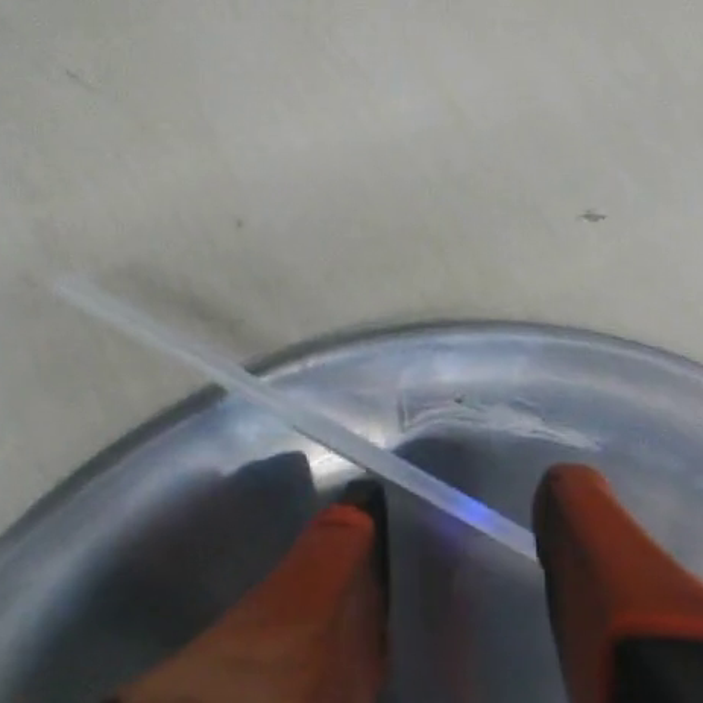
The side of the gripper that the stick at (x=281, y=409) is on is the left.
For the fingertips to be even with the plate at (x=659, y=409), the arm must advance 2 inches.
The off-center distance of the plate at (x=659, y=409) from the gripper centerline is 2 inches to the right.
